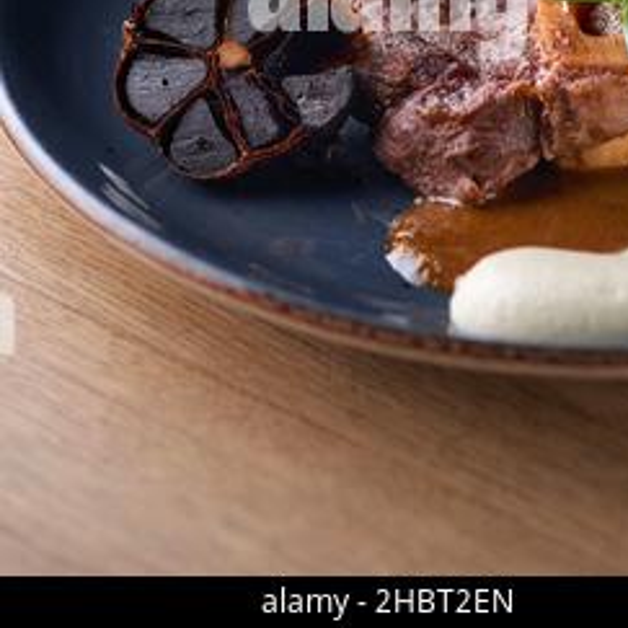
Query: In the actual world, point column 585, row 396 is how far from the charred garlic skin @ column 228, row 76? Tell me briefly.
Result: ~11.0 centimetres
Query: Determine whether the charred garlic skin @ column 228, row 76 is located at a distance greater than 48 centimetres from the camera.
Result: yes
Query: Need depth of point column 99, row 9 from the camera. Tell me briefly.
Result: Somewhere near 66.6 centimetres.
